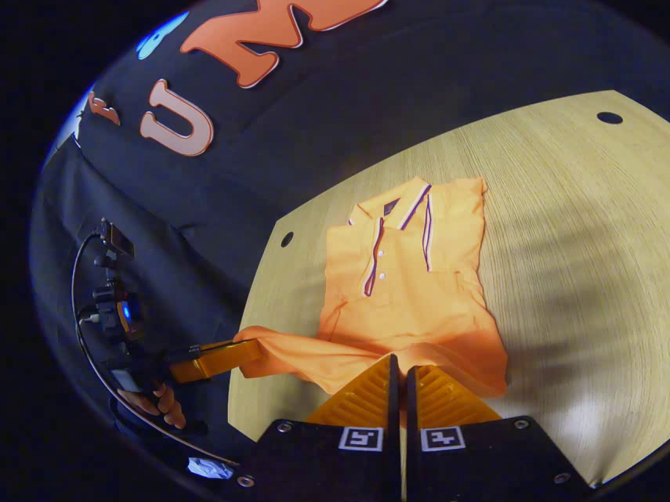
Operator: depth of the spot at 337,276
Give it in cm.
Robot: Approximately 41.2 centimetres.
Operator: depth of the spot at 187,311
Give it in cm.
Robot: Approximately 84.6 centimetres.
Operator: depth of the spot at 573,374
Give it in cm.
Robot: Approximately 11.1 centimetres.
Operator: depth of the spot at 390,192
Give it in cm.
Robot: Approximately 46.1 centimetres.
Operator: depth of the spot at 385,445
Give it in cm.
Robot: Approximately 5.6 centimetres.
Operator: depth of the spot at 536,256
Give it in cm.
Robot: Approximately 20.1 centimetres.
